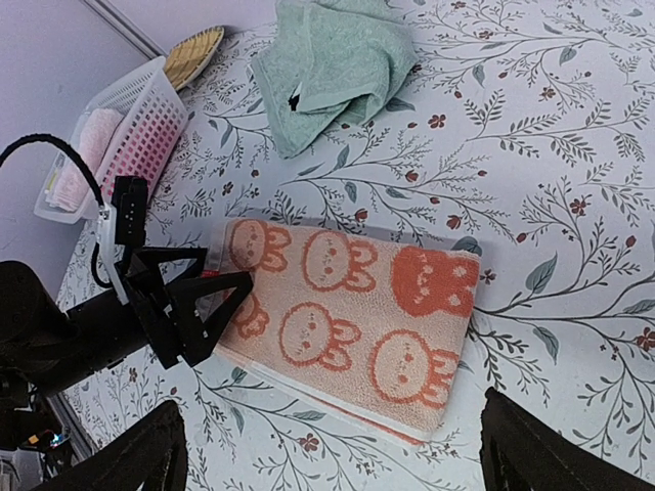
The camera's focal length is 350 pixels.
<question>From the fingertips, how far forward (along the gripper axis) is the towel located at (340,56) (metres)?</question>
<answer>0.31</answer>
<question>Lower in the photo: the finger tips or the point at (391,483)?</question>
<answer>the point at (391,483)</answer>
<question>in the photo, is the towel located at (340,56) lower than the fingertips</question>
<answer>no</answer>
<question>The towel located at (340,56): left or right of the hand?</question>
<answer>right</answer>
